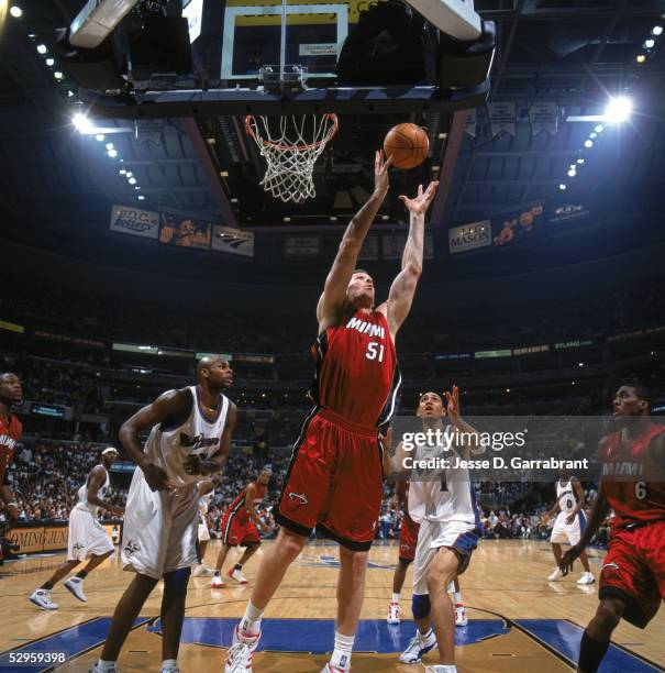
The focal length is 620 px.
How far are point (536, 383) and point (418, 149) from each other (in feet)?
104

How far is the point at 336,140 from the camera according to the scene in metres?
8.09

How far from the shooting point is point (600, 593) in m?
3.56

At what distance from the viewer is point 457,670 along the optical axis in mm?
4352

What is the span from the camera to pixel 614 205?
30.5 m

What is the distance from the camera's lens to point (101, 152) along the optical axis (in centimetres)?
2447

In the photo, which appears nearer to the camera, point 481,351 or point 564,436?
point 564,436

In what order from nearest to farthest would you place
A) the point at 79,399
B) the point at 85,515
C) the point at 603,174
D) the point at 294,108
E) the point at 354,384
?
the point at 354,384
the point at 294,108
the point at 85,515
the point at 603,174
the point at 79,399

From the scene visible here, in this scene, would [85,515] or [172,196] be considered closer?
[85,515]

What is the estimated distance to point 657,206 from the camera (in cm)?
3038

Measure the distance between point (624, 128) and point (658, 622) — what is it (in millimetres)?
21284

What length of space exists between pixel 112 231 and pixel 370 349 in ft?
83.6

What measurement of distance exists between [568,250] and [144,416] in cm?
3446

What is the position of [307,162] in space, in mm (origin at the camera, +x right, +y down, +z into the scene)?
(-337, -2325, 8281)

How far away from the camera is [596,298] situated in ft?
117

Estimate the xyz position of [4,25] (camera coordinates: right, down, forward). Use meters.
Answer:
(-8.70, -8.25, 16.48)

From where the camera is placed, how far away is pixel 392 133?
457 cm

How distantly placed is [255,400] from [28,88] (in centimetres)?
2247

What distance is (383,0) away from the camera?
574cm

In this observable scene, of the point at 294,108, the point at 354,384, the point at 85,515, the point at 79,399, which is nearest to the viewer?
the point at 354,384

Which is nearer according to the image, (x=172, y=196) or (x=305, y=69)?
(x=305, y=69)

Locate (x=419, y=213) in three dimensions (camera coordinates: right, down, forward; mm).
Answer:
(594, -839, 4246)

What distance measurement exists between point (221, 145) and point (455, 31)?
5118 millimetres
